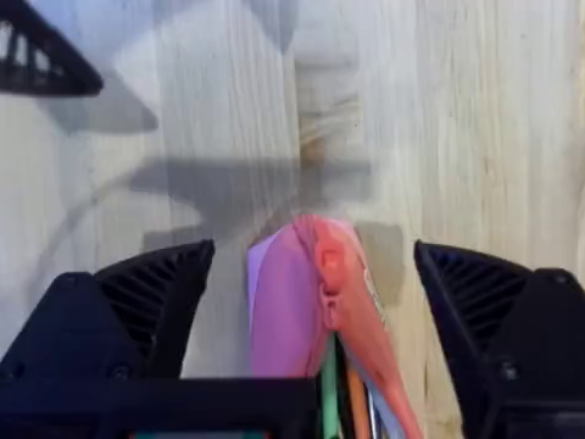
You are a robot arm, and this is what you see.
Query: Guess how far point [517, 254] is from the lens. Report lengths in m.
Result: Approximately 0.353 m.
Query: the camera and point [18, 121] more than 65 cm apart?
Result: No.
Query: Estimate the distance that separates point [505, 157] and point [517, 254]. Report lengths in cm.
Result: Approximately 7.8 cm.
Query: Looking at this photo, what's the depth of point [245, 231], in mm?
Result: Approximately 317 mm.
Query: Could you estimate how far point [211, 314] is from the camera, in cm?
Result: Approximately 32.0 cm.
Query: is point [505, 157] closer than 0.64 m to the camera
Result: Yes.
